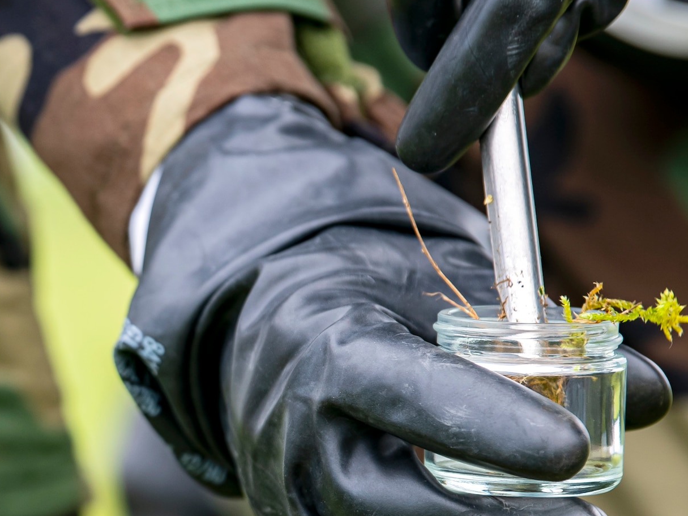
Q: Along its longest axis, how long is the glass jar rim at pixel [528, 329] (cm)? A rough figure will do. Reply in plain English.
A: Roughly 5 centimetres at its longest.
